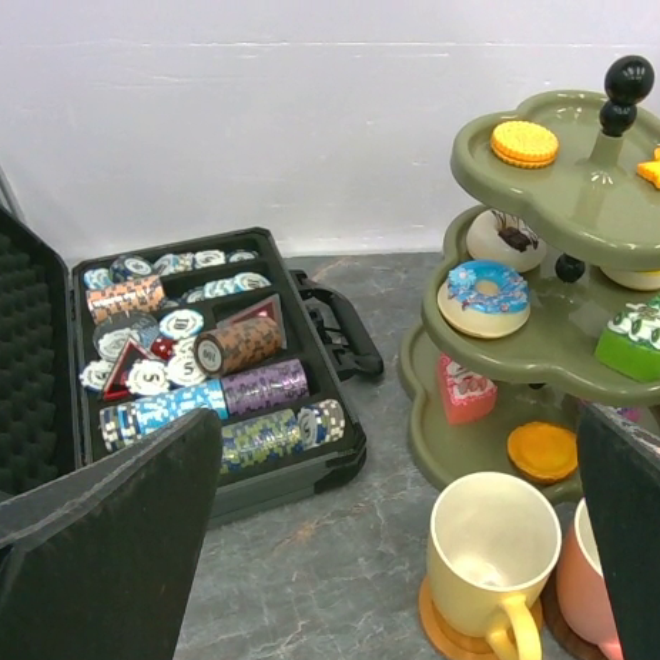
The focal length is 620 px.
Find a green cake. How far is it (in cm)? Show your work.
Location: (636, 341)
Endpoints: (626, 376), (646, 304)
Size in the image = sqrt((646 - 626)^2 + (376 - 304)^2) = 75 px
True size ≈ 5.3 cm
Distance = focal length * true size / size in the image = 620 * 5.3 / 75 = 43.8 cm
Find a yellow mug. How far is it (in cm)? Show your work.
Location: (493, 523)
Endpoints: (477, 636), (506, 475)
Size in the image = sqrt((506 - 477)^2 + (636 - 475)^2) = 164 px
True size ≈ 10.2 cm
Distance = focal length * true size / size in the image = 620 * 10.2 / 164 = 38.6 cm
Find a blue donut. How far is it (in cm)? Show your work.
Location: (509, 300)
Endpoints: (448, 287), (528, 287)
Size in the image = 528 - 448 = 80 px
True size ≈ 6.0 cm
Distance = focal length * true size / size in the image = 620 * 6.0 / 80 = 46.5 cm
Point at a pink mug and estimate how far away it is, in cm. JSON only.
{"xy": [585, 606], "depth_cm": 39.1}
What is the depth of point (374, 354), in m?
0.611
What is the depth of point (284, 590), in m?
0.454
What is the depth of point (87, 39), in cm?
58.9
